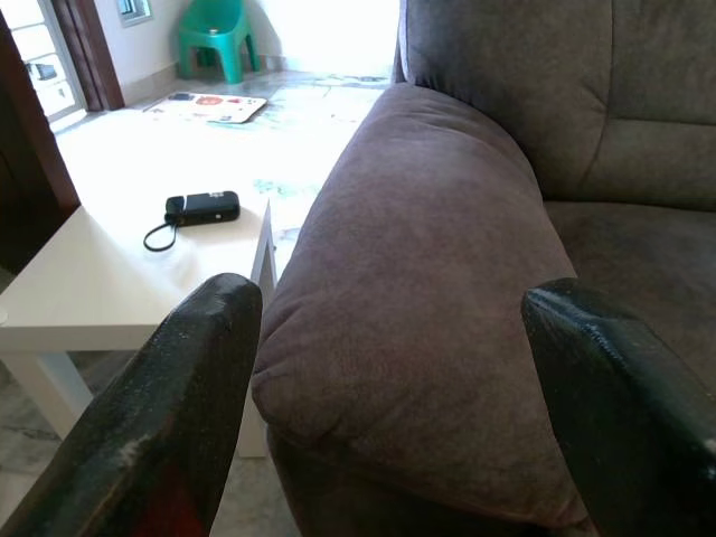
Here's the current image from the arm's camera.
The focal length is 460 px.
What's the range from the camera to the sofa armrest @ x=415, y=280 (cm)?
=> Roughly 31.1 centimetres.
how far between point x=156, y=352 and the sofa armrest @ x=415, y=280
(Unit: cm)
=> Roughly 25.3 centimetres.
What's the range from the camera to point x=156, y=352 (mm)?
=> Roughly 67 millimetres.
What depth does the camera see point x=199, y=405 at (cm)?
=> Roughly 6.4 centimetres.
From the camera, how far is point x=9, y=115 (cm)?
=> Roughly 71.6 centimetres.
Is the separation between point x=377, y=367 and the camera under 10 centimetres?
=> No.
